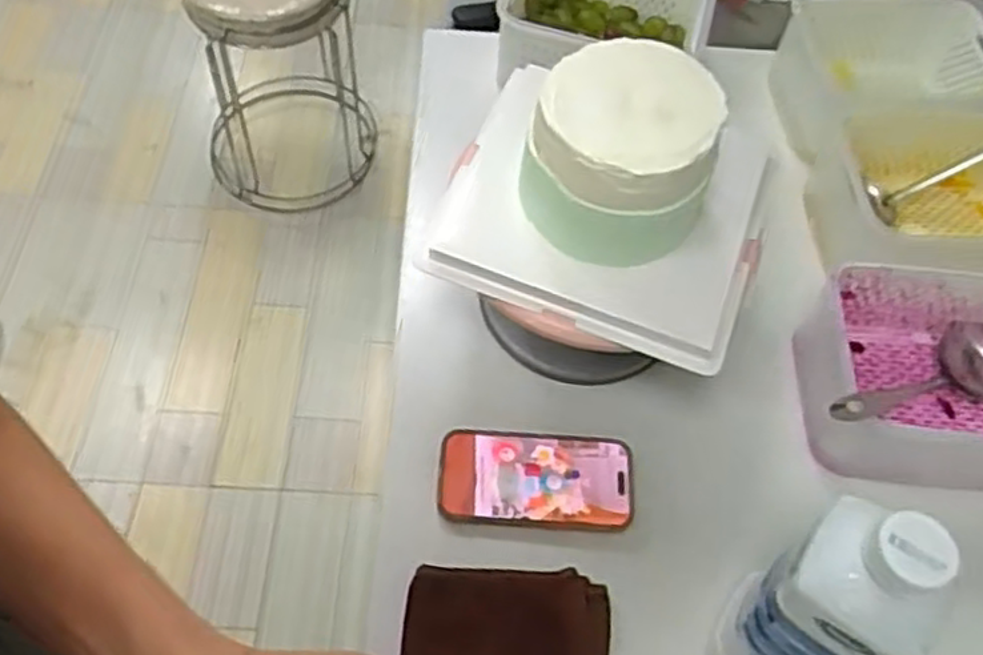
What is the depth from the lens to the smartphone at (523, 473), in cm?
69.0
